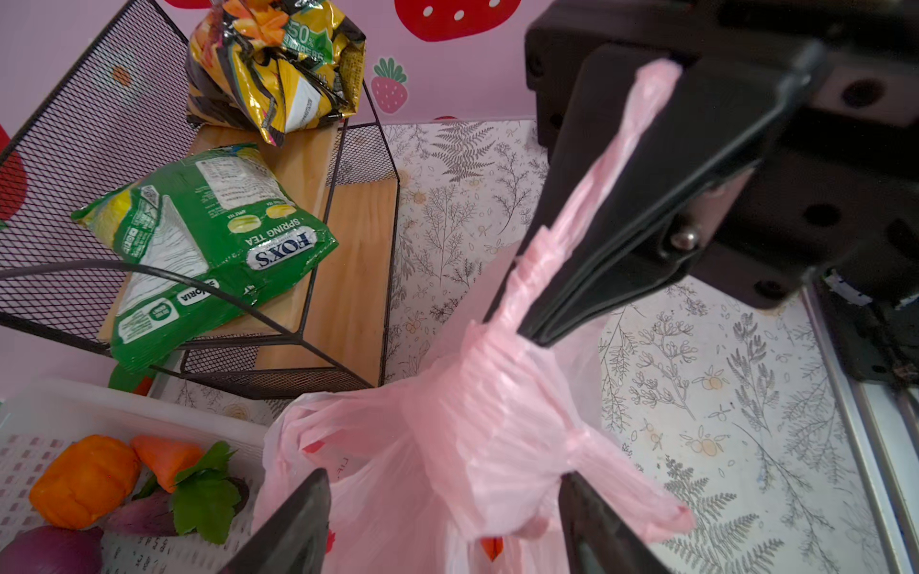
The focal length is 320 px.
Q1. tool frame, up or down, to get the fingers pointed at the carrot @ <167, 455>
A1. down

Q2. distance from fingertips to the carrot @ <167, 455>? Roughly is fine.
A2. 330 millimeters

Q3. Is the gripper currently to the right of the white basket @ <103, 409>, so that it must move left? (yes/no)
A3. yes

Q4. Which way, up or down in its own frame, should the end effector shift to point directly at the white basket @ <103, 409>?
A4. down

